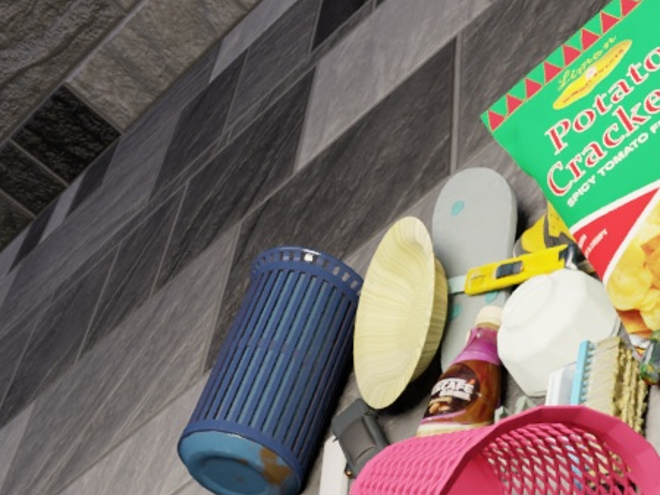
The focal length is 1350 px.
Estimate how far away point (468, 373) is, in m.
1.13
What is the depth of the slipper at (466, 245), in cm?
130.5
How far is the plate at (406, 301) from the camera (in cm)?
129.3
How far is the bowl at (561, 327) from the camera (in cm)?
113.9
